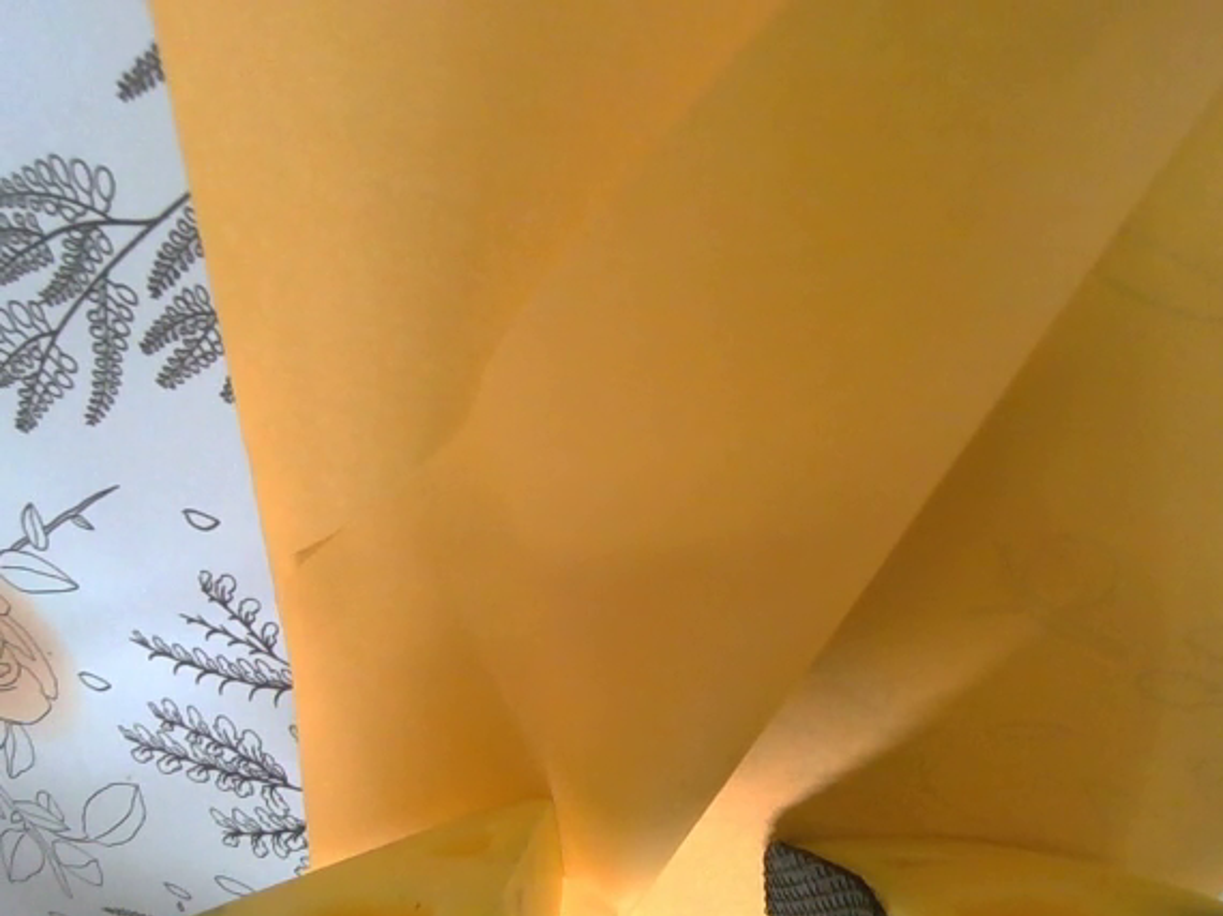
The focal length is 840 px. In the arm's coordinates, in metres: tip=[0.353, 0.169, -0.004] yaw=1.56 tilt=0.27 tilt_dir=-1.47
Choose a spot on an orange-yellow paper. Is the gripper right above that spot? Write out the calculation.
Orange-yellow paper: pixel (631, 312)
Going straight down, the gripper lands at: (703, 833)
Error right in the picture ~ -0.006 m
Error up in the picture ~ 0.059 m
Picture right, in the arm's axes = (cos(yaw), sin(yaw)) = (cos(1.56), sin(1.56)) = (0.011, 1.000)
Picture up, in the arm's axes = (-sin(yaw), cos(yaw)) = (-1.000, 0.011)
Move = error right * picture right + error up * picture up = -0.006 * (0.011, 1.000) + 0.059 * (-1.000, 0.011) = (-0.059, -0.005) m
Goal = tip + move = (0.353, 0.169) + (-0.059, -0.005) = (0.294, 0.164) m
Length of the move = sqrt((-0.059)**2 + (-0.005)**2) = 0.059 m
Lined up (within 0.02 m)? 0.059 >= 0.02, so no
